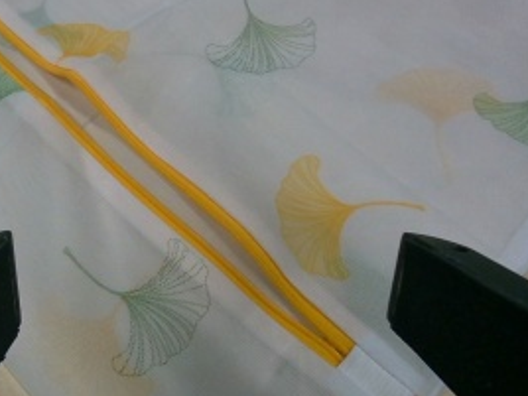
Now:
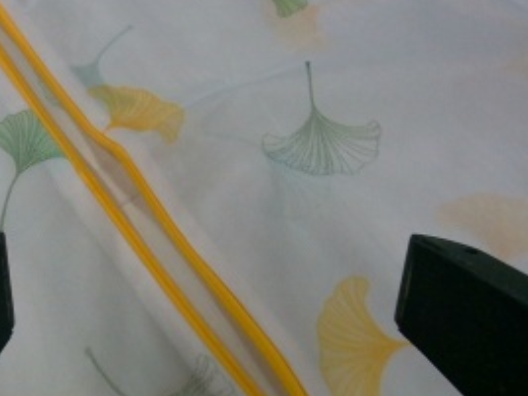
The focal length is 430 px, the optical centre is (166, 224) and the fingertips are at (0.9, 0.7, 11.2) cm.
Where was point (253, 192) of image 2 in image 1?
[203, 96]
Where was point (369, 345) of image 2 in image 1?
[326, 213]
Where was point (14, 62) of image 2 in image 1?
out of view
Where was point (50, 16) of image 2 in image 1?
out of view
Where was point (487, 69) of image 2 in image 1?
out of view
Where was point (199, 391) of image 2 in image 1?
[174, 270]
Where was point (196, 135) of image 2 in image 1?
[143, 53]
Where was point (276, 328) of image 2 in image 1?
[238, 208]
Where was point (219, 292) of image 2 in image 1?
[182, 185]
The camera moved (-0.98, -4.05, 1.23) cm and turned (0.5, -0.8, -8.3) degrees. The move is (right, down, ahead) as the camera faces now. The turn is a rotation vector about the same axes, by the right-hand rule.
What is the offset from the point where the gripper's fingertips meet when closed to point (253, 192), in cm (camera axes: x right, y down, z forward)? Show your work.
Same point in image 1: (203, 96)
Lens distortion: small
With the camera's turn undone = (203, 96) rotated by (-0.5, 0.8, 8.3) degrees = (227, 107)
Disparity in y = 107 - 192 = -85 px
Pixels from centre = 107 - 224 = -117 px
Depth = (focal length × move down - pixels from centre × move ahead) / disparity = (430 × (-4.05) - (-117) × 1.23) / (-85) = (-1741.5 - (-143.91)) / (-85) = -1597.59 / (-85) = 18.8 cm
Right of the camera = (x - centre x) × depth / focal length = (253 - 166) × 18.8 / 430 = 3.8 cm
Down from the camera = (y - centre y) × depth / focal length = (192 - 224) × 18.8 / 430 = -1.4 cm
Offset = (right, down, depth) - fingertips = (3.8, -1.4, 18.8) - (0.9, 0.7, 11.2) = (2.9, -2.1, 7.6) cm
Would closing now pinch that exact spot? no
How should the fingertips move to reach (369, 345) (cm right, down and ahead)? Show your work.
Same point in image 1: (326, 213)
Lens distortion: small
With the camera's turn undone = (326, 213) rotated by (-0.5, 0.8, 8.3) degrees = (332, 240)
Disparity in y = 240 - 345 = -105 px
Pixels from centre = 240 - 224 = 16 px
Depth = (focal length × move down - pixels from centre × move ahead) / disparity = (430 × (-4.05) - 16 × 1.23) / (-105) = (-1741.5 - 19.68) / (-105) = -1761.18 / (-105) = 16.8 cm
Right of the camera = (x - centre x) × depth / focal length = (369 - 166) × 16.8 / 430 = 7.9 cm
Down from the camera = (y - centre y) × depth / focal length = (345 - 224) × 16.8 / 430 = 4.7 cm
Offset = (right, down, depth) - fingertips = (7.9, 4.7, 16.8) - (0.9, 0.7, 11.2) = (7.0, 4.0, 5.6) cm
Would closing now pinch that exact spot? no
